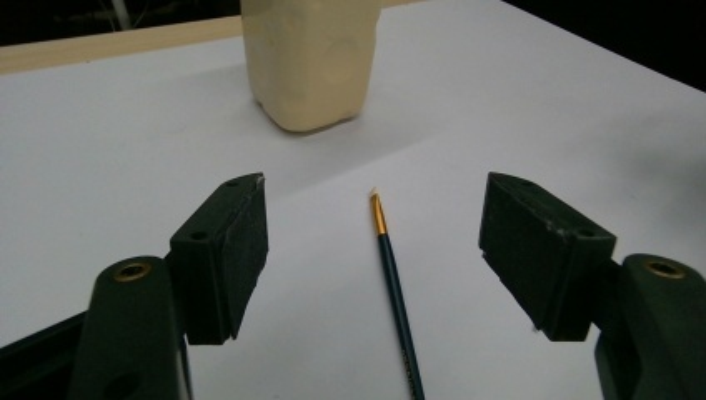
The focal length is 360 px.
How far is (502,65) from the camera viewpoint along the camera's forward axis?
0.429m

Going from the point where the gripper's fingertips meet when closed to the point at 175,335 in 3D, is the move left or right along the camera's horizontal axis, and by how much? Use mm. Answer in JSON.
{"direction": "left", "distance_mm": 38}

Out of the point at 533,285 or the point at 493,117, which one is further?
the point at 493,117

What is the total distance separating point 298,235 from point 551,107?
12.21 inches

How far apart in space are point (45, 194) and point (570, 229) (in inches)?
10.95

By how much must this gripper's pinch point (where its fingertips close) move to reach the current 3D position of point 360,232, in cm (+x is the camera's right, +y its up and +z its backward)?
(-0.5, -1.5, -12.1)

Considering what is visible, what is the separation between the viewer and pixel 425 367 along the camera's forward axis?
0.592ft

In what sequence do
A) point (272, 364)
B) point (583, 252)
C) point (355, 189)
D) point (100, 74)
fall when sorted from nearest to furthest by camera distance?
point (583, 252)
point (272, 364)
point (355, 189)
point (100, 74)

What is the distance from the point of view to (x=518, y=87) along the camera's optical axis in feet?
1.305

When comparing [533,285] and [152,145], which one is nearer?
[533,285]

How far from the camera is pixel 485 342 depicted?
0.634 feet

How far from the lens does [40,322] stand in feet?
0.563

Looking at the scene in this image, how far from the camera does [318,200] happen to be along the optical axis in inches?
9.75

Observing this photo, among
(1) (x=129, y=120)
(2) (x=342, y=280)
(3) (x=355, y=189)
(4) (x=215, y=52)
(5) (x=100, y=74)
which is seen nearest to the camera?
(2) (x=342, y=280)

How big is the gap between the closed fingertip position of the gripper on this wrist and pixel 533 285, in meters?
0.046

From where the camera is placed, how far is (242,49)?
383 millimetres

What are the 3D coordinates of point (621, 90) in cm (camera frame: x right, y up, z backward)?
(31.9, 12.8, -42.1)

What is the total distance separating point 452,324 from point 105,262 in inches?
7.62

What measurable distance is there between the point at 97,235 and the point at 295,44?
0.545 ft

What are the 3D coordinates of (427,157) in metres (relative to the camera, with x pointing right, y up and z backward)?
(0.062, 0.034, -0.294)

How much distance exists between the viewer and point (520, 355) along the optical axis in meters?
0.191

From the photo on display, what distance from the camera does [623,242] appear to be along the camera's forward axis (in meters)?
0.257

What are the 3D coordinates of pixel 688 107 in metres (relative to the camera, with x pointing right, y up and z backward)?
(0.388, 0.105, -0.412)

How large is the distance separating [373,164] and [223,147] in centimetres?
11.5

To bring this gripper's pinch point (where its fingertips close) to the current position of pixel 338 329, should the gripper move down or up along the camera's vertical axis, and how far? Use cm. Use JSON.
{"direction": "down", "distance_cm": 6.1}

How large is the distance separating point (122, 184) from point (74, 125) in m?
0.081

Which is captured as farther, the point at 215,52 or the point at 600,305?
the point at 215,52
